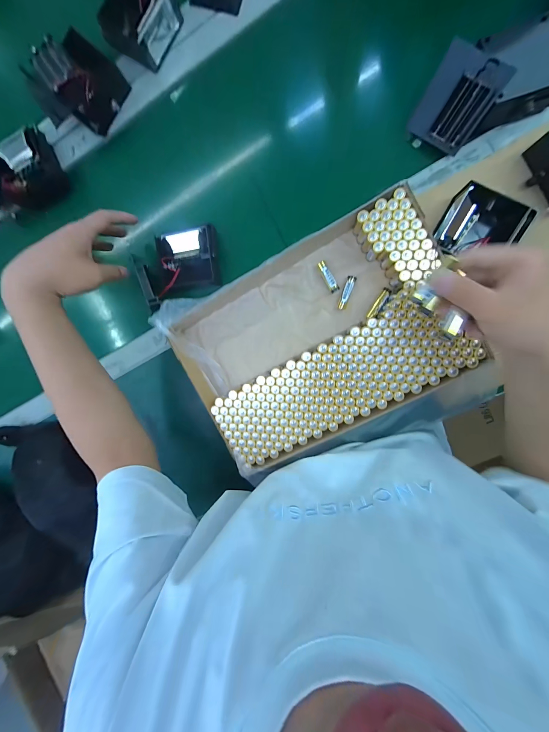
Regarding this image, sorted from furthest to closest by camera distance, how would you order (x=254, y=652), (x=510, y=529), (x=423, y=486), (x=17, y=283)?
(x=17, y=283), (x=423, y=486), (x=510, y=529), (x=254, y=652)

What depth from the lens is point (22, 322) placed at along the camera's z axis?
283 millimetres

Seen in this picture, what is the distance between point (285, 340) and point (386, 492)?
0.797ft

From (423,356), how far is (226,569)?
323mm

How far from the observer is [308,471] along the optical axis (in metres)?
0.317

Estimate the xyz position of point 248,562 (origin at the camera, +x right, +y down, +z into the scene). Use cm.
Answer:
(-2.3, 16.9, 21.8)

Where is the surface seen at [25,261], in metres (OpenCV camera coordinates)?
(-0.277, -0.116, 0.280)

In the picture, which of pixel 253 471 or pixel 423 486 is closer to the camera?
pixel 423 486

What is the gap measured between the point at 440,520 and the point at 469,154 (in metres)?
0.459

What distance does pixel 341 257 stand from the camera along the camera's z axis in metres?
0.377

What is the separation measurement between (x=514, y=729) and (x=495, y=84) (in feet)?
1.791

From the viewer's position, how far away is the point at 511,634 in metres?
0.144

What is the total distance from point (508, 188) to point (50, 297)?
60.2 centimetres

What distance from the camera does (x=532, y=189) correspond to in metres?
0.334

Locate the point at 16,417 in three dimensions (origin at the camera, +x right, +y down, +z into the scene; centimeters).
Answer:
(-49.9, 10.0, 49.0)

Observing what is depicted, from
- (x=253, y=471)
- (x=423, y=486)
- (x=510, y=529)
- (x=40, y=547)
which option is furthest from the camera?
(x=40, y=547)

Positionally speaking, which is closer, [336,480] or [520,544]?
[520,544]

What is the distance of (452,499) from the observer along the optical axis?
8.86 inches

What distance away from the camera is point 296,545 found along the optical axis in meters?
0.222

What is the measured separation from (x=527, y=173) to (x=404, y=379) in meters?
0.312

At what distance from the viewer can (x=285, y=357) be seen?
1.333 ft

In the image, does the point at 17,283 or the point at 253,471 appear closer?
the point at 17,283

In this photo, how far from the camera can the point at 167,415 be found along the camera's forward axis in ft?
1.538
